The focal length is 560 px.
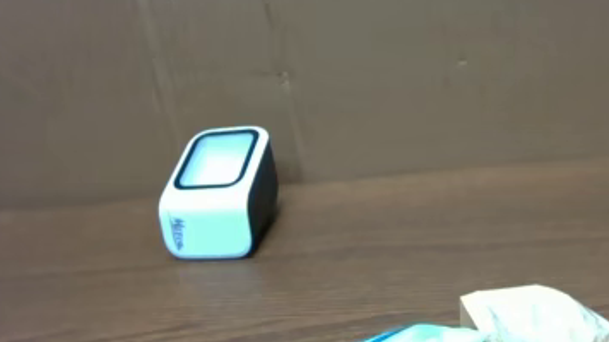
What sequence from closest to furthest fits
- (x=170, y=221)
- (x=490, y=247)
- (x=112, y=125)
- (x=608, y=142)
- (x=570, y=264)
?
1. (x=570, y=264)
2. (x=490, y=247)
3. (x=170, y=221)
4. (x=608, y=142)
5. (x=112, y=125)

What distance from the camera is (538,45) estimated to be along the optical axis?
0.550 metres

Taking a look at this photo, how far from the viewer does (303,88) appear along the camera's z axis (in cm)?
62.6

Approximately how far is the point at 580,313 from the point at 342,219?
0.302 metres

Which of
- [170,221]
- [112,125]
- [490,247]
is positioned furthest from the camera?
[112,125]

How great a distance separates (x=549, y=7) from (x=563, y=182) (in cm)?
17.5

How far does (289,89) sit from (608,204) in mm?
350

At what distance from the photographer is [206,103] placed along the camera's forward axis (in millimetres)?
659

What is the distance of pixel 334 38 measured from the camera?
59.7 centimetres

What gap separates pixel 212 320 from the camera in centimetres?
44.2

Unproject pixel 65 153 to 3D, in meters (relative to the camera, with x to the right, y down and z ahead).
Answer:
(-0.294, -0.021, 0.728)

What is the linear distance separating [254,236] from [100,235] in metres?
0.212

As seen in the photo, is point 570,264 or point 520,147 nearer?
point 570,264

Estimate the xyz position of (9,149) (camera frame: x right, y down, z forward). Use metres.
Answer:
(-0.369, -0.026, 0.745)

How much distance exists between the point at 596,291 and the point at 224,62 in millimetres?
445

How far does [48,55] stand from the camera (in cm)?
68.2

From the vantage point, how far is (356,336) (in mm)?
389

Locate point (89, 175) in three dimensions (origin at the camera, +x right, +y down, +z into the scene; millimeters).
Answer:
(-267, 7, 732)

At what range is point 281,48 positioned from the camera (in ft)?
2.018

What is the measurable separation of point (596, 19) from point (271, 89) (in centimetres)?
34.7

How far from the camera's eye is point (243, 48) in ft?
2.051

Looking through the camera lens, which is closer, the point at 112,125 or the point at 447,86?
the point at 447,86
